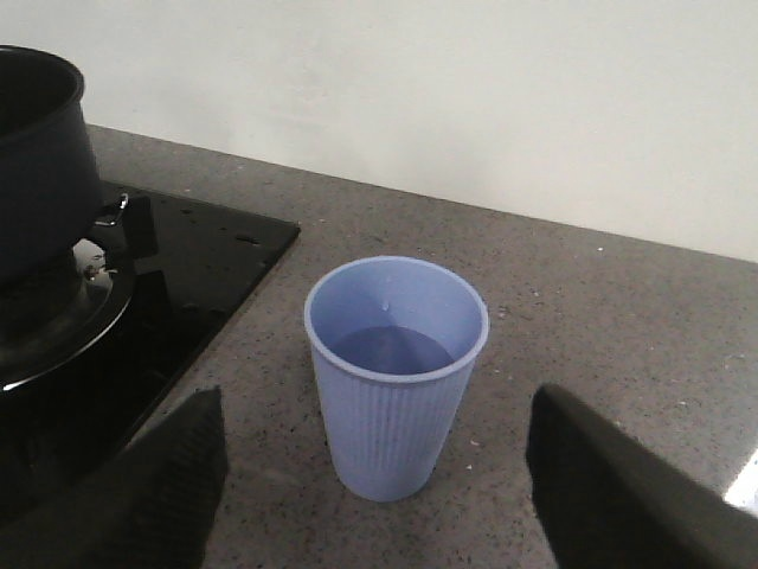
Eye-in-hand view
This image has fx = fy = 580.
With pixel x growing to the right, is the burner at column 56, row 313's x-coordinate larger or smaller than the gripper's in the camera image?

smaller

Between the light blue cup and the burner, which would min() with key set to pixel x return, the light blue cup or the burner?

the burner

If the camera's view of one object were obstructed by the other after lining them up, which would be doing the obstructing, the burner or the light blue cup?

the light blue cup

